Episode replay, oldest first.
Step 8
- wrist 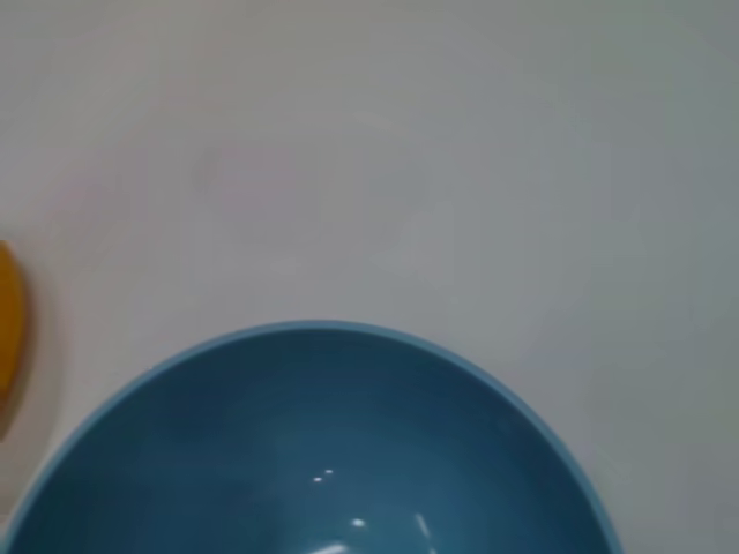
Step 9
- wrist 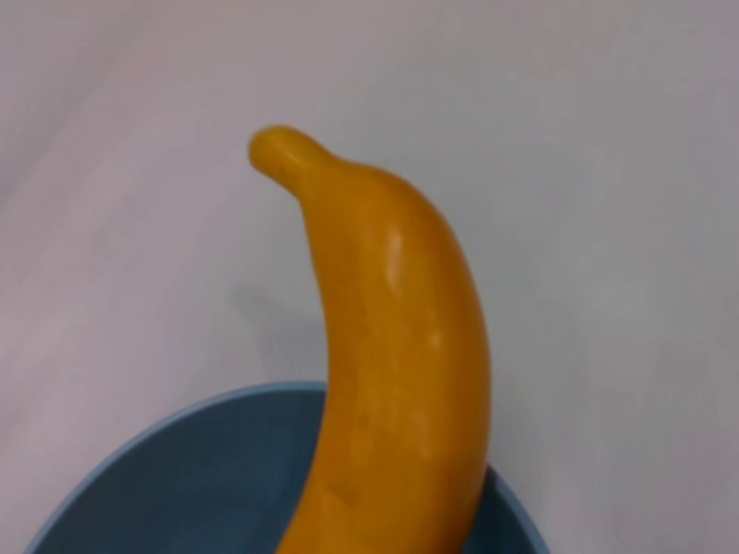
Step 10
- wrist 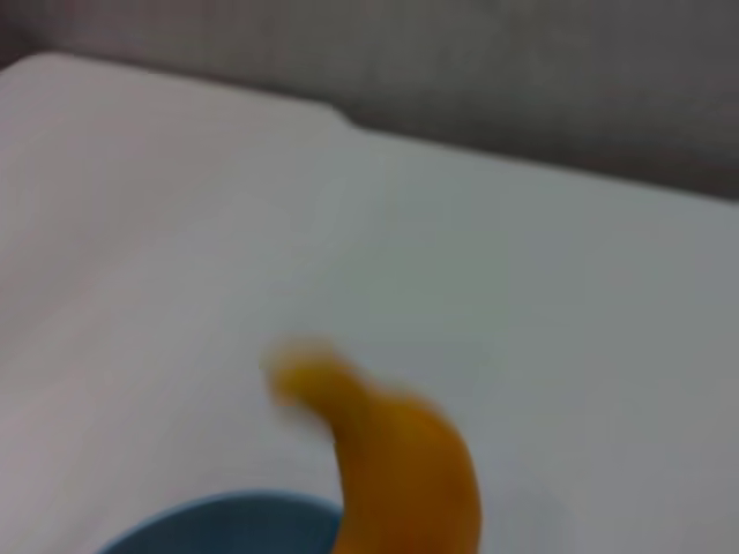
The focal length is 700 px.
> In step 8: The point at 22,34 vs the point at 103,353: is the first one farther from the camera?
yes
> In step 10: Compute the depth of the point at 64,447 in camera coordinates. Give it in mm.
Roughly 373 mm from the viewpoint.
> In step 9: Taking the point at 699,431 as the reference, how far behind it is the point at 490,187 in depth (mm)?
I'd say 86 mm.
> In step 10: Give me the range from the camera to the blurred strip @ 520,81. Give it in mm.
Its depth is about 524 mm.
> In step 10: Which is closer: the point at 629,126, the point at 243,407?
The nearer one is the point at 243,407.
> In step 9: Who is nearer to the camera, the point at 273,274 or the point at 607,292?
I'd say the point at 607,292.
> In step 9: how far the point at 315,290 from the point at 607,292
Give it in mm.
Roughly 124 mm.
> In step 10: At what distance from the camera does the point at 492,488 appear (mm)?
Somewhere near 331 mm.
